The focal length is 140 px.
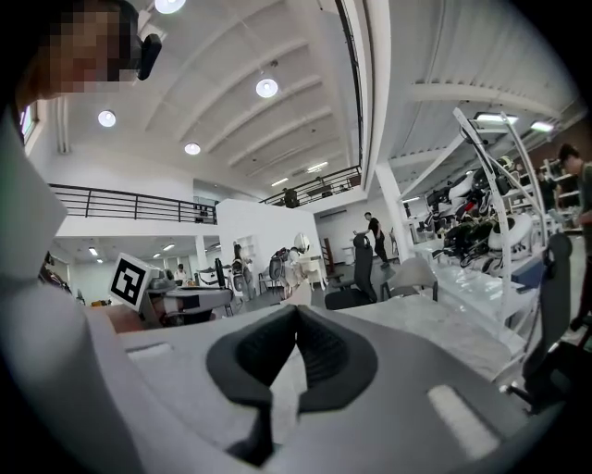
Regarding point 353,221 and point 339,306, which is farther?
point 353,221

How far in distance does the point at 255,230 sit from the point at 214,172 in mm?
4016

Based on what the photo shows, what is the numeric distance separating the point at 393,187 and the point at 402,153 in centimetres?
112.0

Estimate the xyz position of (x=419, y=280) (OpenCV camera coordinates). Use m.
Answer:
(1.143, 0.408, 1.015)

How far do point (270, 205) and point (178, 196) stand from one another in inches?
143.98

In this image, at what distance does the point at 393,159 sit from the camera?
2.638m

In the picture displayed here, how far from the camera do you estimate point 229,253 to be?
4.823 m

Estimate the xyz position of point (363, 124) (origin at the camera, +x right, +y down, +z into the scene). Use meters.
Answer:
(1.090, -1.796, 1.764)

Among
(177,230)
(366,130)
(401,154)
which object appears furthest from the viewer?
(177,230)

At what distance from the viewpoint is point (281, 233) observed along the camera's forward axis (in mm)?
4186

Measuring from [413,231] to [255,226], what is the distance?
7.713 meters

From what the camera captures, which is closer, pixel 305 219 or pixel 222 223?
pixel 305 219

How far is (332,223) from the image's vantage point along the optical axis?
565.3cm

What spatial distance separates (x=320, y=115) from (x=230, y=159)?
15.660ft

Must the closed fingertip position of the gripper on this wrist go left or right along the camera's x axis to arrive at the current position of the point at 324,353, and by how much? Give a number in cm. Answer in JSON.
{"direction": "right", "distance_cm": 2.4}

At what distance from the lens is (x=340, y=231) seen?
5555mm

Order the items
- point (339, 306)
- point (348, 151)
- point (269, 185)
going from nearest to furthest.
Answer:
point (339, 306) → point (348, 151) → point (269, 185)

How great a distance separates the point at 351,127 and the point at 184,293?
6246 mm

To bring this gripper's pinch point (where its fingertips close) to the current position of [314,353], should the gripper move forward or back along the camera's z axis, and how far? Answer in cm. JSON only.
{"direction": "back", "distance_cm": 3.0}

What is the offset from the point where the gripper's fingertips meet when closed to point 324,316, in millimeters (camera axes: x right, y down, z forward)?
(25, 0, -23)

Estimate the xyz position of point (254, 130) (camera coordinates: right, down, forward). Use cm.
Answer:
(-176.0, -447.1, 499.6)

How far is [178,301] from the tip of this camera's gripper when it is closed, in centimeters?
19.5

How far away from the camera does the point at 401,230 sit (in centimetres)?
219.2

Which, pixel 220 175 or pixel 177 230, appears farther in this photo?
pixel 220 175

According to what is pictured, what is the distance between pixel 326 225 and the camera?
5.732 meters

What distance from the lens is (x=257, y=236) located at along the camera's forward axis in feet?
14.591

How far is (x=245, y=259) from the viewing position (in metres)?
4.419
